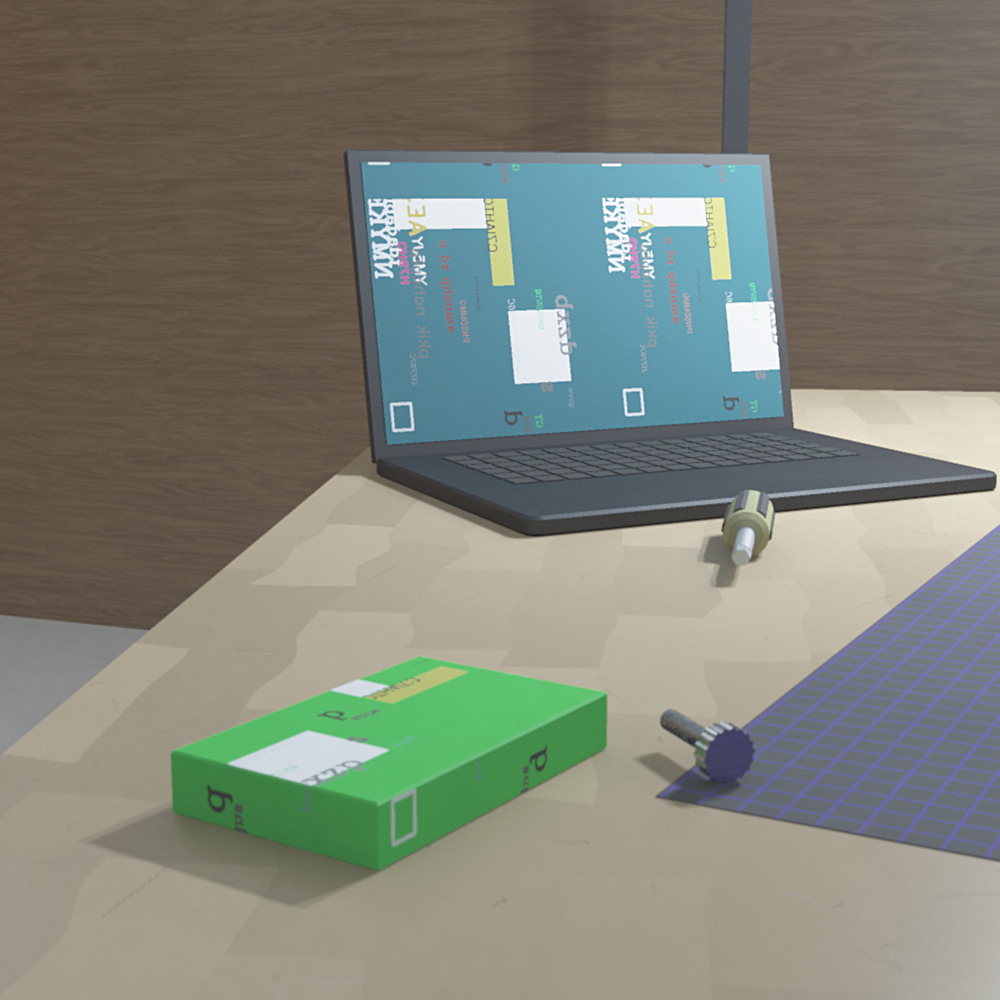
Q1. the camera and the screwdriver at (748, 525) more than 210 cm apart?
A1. no

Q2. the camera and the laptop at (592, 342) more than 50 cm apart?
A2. yes

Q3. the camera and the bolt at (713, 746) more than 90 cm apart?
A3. no

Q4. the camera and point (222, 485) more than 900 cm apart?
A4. no

